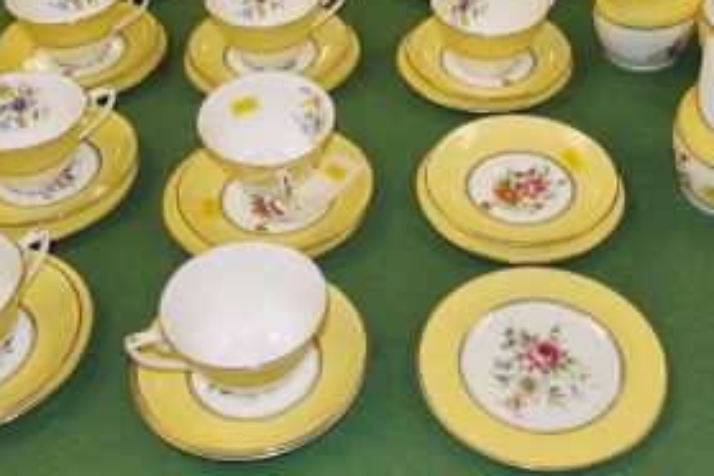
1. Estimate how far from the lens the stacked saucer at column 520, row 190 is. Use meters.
About 0.910 meters.
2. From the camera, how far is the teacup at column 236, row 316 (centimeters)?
About 82.5 centimeters.
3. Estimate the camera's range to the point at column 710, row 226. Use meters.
About 0.905 meters.
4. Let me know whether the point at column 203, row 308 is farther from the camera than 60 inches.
No.
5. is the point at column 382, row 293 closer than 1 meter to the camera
Yes.
